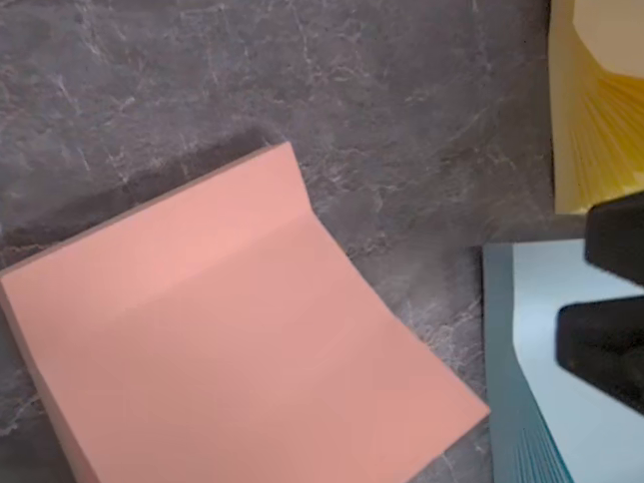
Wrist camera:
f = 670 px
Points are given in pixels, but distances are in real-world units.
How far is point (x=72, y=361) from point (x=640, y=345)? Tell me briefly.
About 4.4 in, straight-line.
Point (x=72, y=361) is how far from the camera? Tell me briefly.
Somewhere near 5.0 in.
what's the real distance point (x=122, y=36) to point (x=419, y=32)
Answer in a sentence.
It comes to 3.8 in.
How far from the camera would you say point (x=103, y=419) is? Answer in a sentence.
That's 4.9 in.
